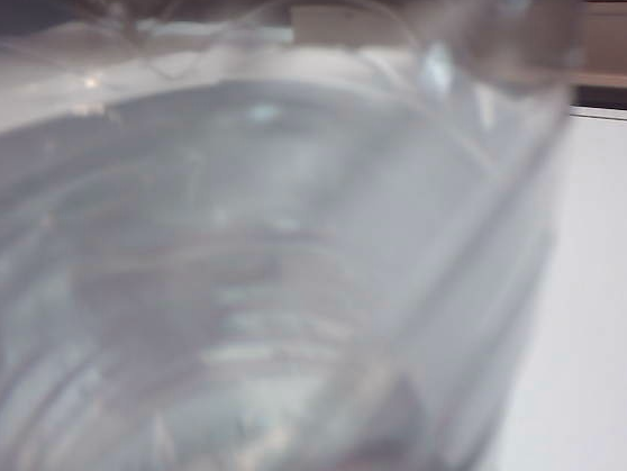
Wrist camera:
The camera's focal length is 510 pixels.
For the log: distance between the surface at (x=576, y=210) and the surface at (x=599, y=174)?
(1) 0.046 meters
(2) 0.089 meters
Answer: 1
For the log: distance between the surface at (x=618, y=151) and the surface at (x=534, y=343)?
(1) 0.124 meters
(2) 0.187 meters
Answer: 2
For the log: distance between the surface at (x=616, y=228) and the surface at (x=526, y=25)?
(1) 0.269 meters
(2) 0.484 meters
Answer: 1
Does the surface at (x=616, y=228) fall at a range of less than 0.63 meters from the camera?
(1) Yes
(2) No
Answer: 1
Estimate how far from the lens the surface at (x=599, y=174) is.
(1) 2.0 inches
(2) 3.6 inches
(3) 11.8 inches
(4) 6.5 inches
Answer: 3
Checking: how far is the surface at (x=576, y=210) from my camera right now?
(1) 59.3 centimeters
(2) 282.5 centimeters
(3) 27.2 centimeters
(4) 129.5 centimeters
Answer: 3
